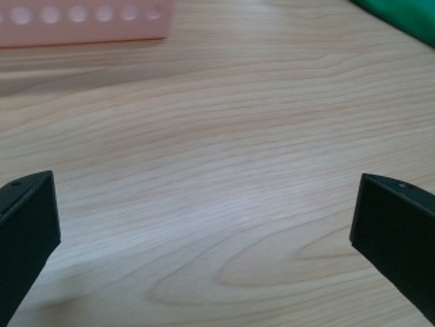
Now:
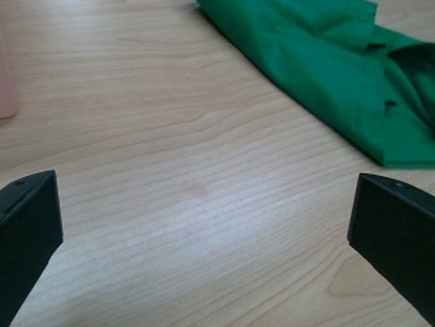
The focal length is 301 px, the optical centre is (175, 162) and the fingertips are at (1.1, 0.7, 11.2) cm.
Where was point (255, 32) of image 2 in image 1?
out of view
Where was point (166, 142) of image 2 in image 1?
[295, 72]
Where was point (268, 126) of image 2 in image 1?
[385, 71]
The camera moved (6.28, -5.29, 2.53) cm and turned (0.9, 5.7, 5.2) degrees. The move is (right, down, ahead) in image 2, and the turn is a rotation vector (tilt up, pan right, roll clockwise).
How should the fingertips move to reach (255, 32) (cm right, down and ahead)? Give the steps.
Match in image 1: out of view, so can't triangulate
Estimated depth ~ 25.3 cm
Right of the camera = (x - centre x) * depth / focal length = (255 - 175) * 25.3 / 301 = 6.7 cm
Down from the camera = (y - centre y) * depth / focal length = (32 - 162) * 25.3 / 301 = -10.9 cm
From the fingertips = (right, down, depth) - fingertips = (6.7, -10.9, 25.3) - (1.1, 0.7, 11.2) = (5.6, -11.6, 14.1) cm
Between the fingers? no
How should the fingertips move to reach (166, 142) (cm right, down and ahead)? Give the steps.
Match in image 1: (295, 72)
Lens distortion: small
Without the rotation = (295, 72) rotated by (-0.9, -5.7, -5.2) degrees = (253, 71)
Disparity in x = 253 - 166 = 87 px
Pixels from centre = 253 - 175 = 78 px
Depth = (focal length * move right - pixels from centre * move ahead) / disparity = (301 * 6.28 - 78 * 2.53) / 87 = (1890.28 - 197.34) / 87 = 1692.94 / 87 = 19.5 cm
Right of the camera = (x - centre x) * depth / focal length = (166 - 175) * 19.5 / 301 = -0.6 cm
Down from the camera = (y - centre y) * depth / focal length = (142 - 162) * 19.5 / 301 = -1.3 cm
From the fingertips = (right, down, depth) - fingertips = (-0.6, -1.3, 19.5) - (1.1, 0.7, 11.2) = (-1.7, -2.0, 8.3) cm
Between the fingers? no
